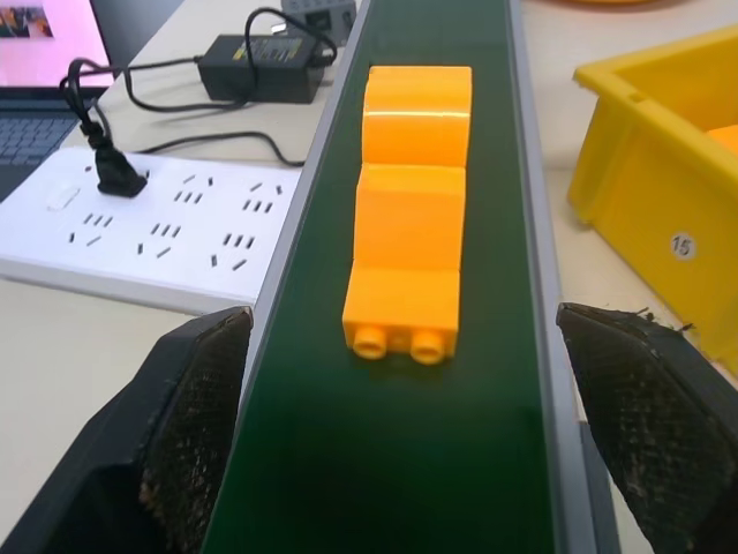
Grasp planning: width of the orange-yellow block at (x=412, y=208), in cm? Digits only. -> 2.9
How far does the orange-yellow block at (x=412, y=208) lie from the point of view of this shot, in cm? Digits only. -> 12.3
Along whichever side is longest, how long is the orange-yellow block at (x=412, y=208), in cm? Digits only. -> 8.2
